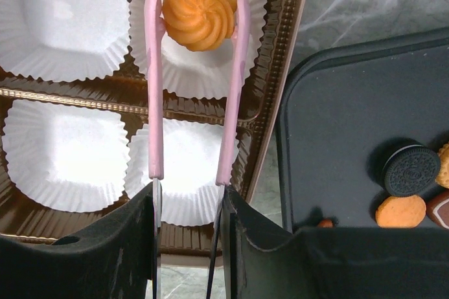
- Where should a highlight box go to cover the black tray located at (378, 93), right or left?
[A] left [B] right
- [B]
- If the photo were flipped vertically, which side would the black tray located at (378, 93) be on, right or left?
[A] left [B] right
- [B]
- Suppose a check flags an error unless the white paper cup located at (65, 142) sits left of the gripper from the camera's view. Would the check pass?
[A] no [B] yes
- [B]
